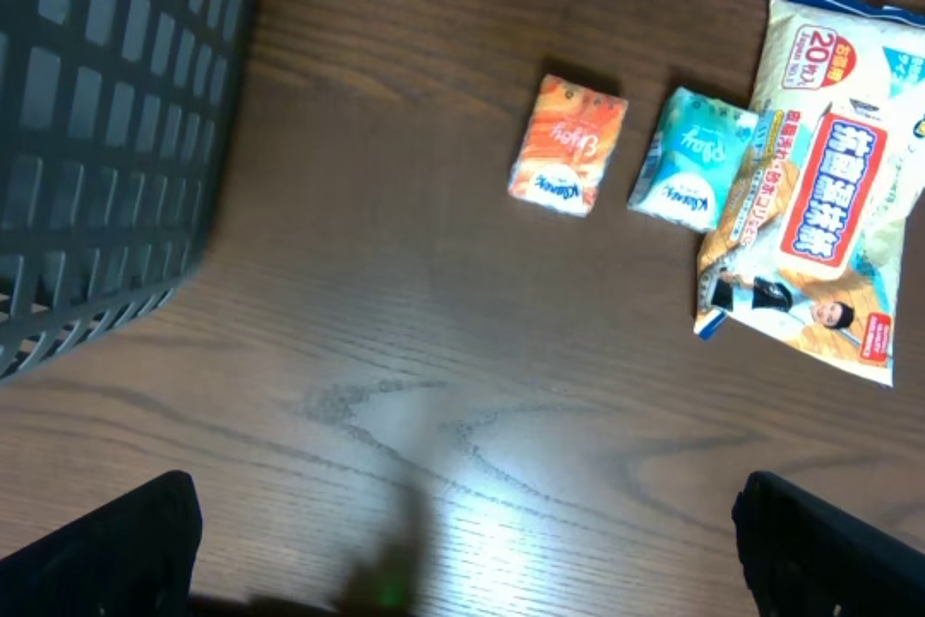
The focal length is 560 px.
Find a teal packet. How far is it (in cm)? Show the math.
Location: (706, 129)
Edges: (670, 220), (716, 100)
Size in the image = √((716 − 670)² + (220 − 100)²) = 129 px
Actual size ≈ 7.4 cm
Depth = focal length × actual size / size in the image = 560 × 7.4 / 129 = 32.1 cm
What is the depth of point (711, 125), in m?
0.325
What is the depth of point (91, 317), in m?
0.254
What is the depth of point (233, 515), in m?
0.408
